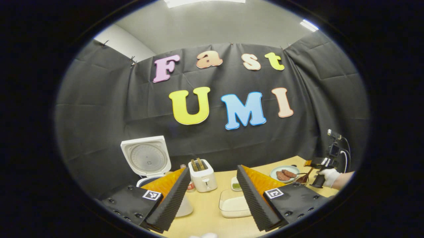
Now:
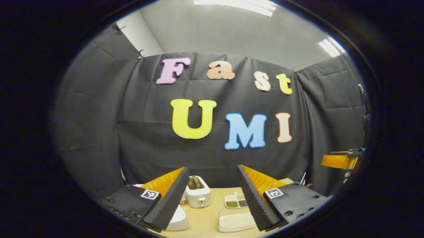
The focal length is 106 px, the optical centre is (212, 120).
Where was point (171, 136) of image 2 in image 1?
[174, 125]
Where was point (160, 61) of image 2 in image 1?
[153, 62]
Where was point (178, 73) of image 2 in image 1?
[171, 70]
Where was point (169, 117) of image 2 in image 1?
[170, 109]
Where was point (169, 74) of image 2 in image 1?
[163, 72]
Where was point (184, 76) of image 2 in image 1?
[176, 71]
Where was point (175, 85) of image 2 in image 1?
[170, 80]
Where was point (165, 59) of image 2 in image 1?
[156, 60]
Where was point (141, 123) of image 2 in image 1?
[147, 118]
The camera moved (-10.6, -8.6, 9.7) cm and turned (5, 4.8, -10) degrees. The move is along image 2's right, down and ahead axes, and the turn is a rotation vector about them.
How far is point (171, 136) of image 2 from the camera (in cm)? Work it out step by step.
Match in image 1: (174, 125)
Lens distortion: small
With the camera's turn undone = (174, 125) rotated by (-5, -4.8, 10) degrees = (162, 127)
Parallax in x = 162 - 171 = -9 px, too small to triangulate
Estimated depth ~ 72.6 cm
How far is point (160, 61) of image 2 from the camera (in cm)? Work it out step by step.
Match in image 1: (153, 62)
Lens distortion: too large to triangulate
Estimated depth ~ 79.3 cm
